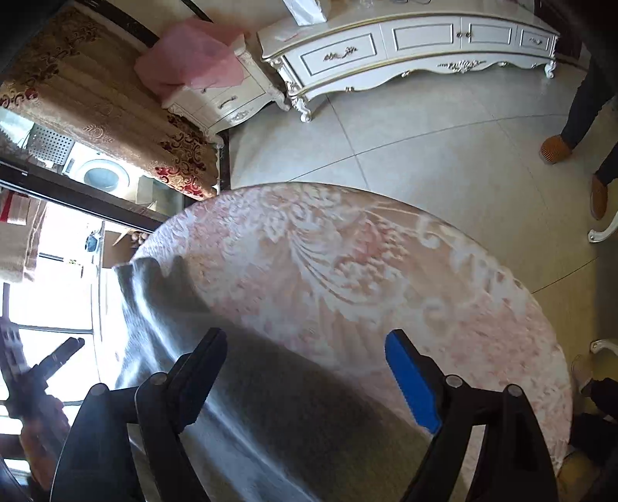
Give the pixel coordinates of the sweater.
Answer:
(247, 386)

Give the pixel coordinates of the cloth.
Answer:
(289, 386)

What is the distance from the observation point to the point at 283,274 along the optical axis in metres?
0.18

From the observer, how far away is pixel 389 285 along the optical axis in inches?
5.97

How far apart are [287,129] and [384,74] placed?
2.003ft

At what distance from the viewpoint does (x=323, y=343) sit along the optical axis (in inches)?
6.35

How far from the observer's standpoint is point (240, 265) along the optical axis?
0.20m

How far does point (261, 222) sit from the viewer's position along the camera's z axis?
0.20 metres

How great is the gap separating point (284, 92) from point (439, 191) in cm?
98.4

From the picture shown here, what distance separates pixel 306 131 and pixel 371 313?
1.19 metres

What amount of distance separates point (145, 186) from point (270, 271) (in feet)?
4.88

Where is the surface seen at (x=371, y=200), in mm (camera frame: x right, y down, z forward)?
(49, -49, 167)

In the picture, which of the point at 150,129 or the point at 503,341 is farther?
the point at 150,129

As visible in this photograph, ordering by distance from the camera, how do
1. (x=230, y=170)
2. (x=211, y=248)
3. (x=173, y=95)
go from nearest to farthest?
(x=211, y=248)
(x=173, y=95)
(x=230, y=170)

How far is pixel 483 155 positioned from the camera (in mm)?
744

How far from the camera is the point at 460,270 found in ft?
0.44

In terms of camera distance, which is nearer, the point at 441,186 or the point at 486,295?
the point at 486,295

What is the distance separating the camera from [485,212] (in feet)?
2.39

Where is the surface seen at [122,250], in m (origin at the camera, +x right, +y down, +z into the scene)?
(-1.288, -0.119, 1.315)
